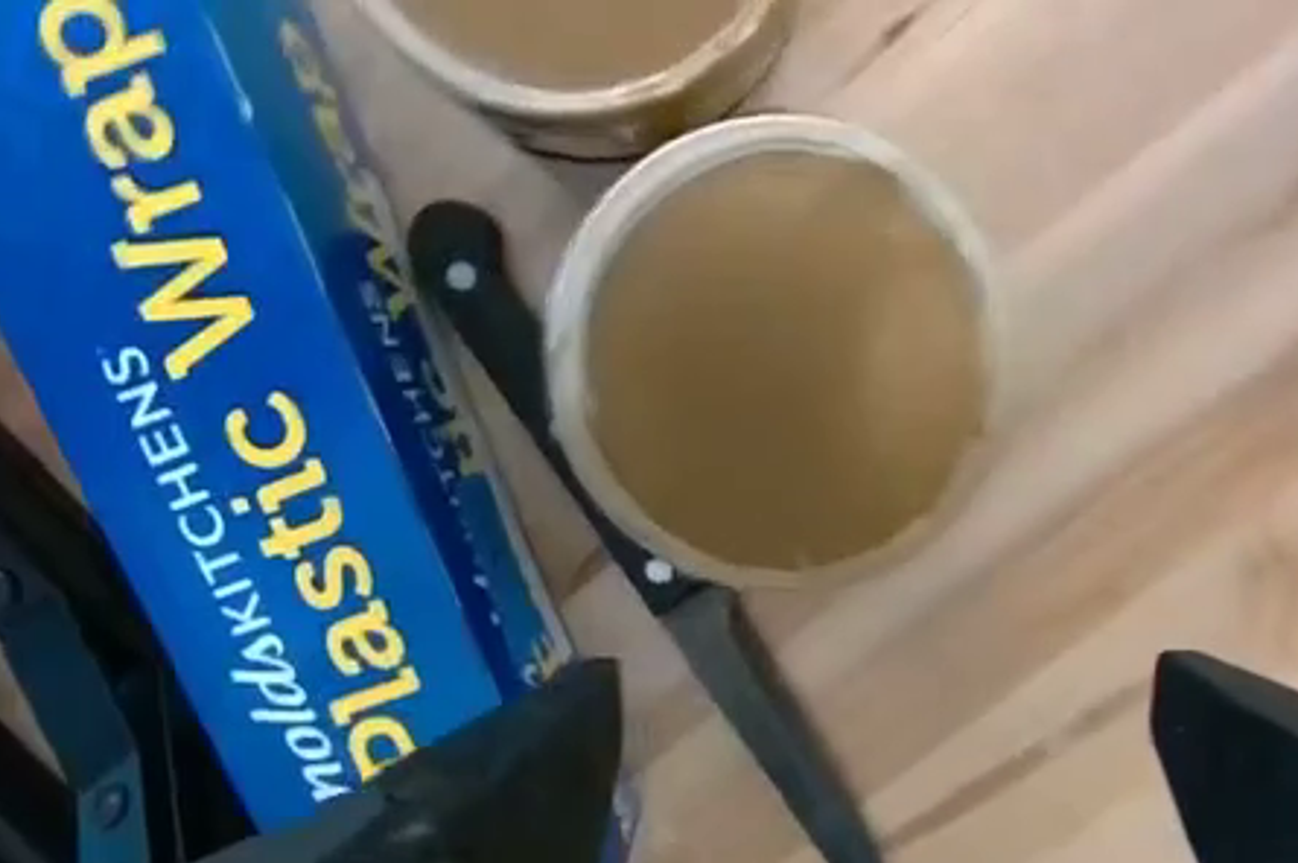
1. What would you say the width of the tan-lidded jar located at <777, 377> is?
Around 5.6 centimetres.
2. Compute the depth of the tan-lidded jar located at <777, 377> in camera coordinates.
Around 11.8 centimetres.
